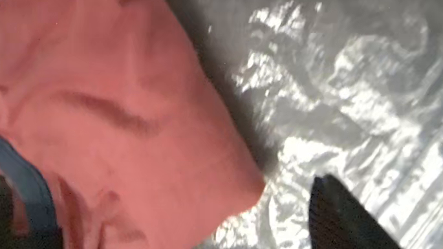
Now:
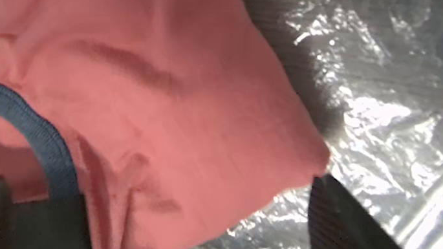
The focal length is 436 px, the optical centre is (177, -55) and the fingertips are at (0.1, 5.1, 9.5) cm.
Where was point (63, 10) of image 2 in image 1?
[50, 65]
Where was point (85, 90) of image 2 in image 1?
[66, 134]
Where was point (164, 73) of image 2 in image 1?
[134, 118]
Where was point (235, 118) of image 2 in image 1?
[190, 155]
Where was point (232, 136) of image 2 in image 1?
[188, 170]
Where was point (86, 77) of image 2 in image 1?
[67, 123]
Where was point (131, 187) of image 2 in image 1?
[103, 221]
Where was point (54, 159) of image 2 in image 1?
[36, 198]
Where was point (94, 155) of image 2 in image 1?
[72, 194]
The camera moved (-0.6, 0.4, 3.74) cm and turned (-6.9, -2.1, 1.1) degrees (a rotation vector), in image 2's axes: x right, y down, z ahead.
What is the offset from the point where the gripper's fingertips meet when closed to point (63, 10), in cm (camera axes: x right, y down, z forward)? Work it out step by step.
In image 1: (50, 65)
Lens distortion: small
With the camera's turn undone = (50, 65) rotated by (6.9, 2.1, -1.1) degrees = (72, 11)
Shift in x = 72 - 63 = 9 px, too small to triangulate
Estimated depth ≈ 16.0 cm
Right of the camera ≈ -4.2 cm
Down from the camera ≈ 2.2 cm
From the fingertips = (right, down, depth) - fingertips = (-4.2, 2.2, 16.0) - (0.1, 5.1, 9.5) = (-4.3, -2.9, 6.5) cm
Between the fingers? no
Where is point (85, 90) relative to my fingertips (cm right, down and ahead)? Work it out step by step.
In image 1: (66, 134)
Lens distortion: small, but non-square pixels can throw off triangulation
Estimated depth ≈ 16.1 cm
Right of the camera ≈ -3.4 cm
Down from the camera ≈ 5.0 cm
From the fingertips = (right, down, depth) - fingertips = (-3.4, 5.0, 16.1) - (0.1, 5.1, 9.5) = (-3.5, -0.1, 6.6) cm
Between the fingers? no
